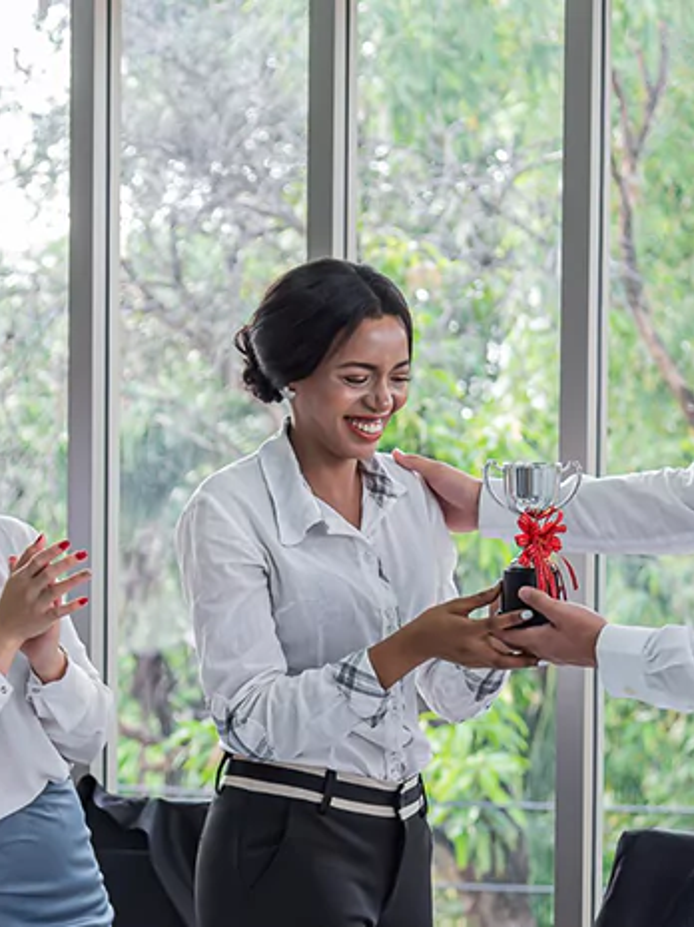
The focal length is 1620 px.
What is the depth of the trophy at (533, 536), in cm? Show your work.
Edges: (533, 461), (529, 628)
Real span ≈ 23.6 cm
Span in pixels = √((533 - 529)² + (628 - 461)²) = 167 px
Distance = focal length × real span / span in pixels = 1620 × 23.6 / 167 = 228.9 cm
